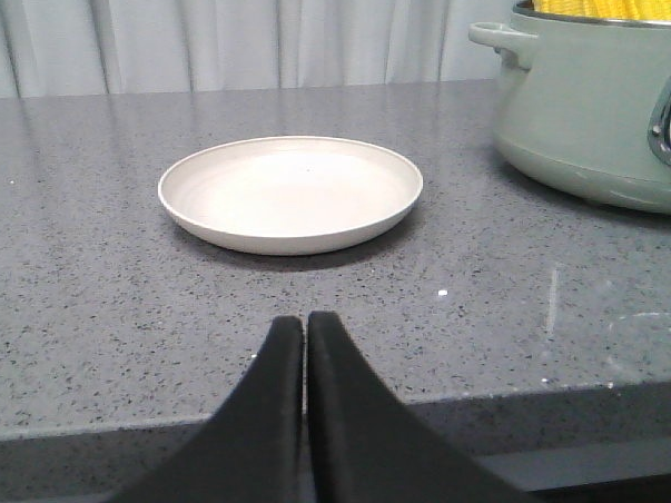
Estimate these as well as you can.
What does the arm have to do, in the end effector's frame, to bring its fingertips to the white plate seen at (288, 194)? Left 0.6cm, then down 7.5cm, then forward 31.3cm.
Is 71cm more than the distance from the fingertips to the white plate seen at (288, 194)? Yes.
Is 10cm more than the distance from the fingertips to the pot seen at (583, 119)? No.
